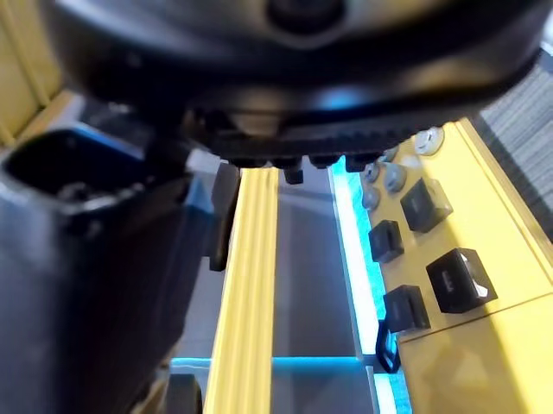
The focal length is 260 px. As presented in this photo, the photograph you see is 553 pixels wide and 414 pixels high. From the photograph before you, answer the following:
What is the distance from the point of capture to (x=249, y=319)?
243 millimetres

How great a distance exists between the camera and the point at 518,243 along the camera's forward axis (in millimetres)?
482

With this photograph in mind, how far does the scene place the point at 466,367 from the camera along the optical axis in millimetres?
545

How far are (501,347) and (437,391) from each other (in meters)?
0.20

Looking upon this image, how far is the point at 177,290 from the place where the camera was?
0.07 meters

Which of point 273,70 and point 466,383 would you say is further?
point 466,383

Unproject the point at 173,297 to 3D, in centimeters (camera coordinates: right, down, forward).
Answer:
(-2.7, 2.1, 6.4)

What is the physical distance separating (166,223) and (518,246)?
63.2cm

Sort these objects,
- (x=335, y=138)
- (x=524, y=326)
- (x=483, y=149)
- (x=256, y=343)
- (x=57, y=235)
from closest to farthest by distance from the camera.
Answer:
(x=57, y=235)
(x=335, y=138)
(x=256, y=343)
(x=524, y=326)
(x=483, y=149)

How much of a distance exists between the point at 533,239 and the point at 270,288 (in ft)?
1.65

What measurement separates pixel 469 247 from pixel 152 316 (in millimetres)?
674

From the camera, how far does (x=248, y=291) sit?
256 millimetres

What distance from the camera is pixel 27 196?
0.04 m

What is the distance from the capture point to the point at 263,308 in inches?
9.85

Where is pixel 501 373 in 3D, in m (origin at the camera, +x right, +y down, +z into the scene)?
(0.408, 0.300, 0.479)

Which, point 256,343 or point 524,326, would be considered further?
point 524,326

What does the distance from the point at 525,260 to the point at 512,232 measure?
0.06 metres

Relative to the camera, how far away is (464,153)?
61.5 cm

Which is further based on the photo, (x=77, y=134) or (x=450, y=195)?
(x=450, y=195)

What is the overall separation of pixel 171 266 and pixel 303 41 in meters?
0.05

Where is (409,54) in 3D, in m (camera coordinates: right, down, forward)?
(0.022, -0.027, 0.045)

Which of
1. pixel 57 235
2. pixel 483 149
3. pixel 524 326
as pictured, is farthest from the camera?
pixel 483 149

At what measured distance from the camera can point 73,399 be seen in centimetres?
4.7
